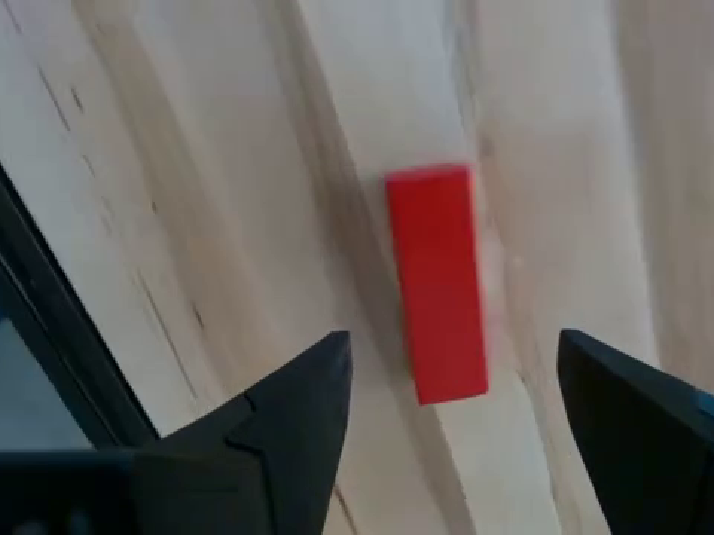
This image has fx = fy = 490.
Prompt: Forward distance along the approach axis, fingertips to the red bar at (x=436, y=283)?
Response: Approx. 0.044 m.

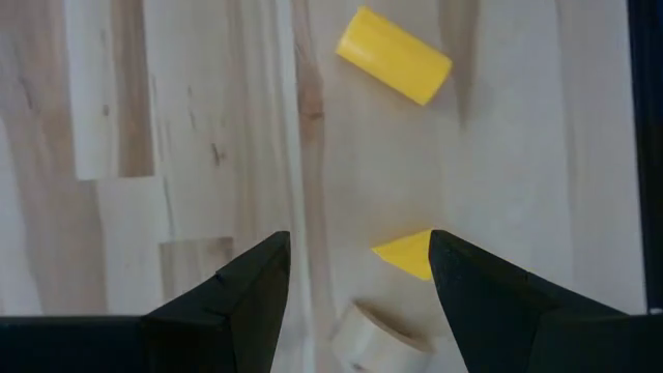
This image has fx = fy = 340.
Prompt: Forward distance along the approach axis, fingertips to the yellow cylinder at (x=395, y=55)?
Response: Approx. 0.102 m.

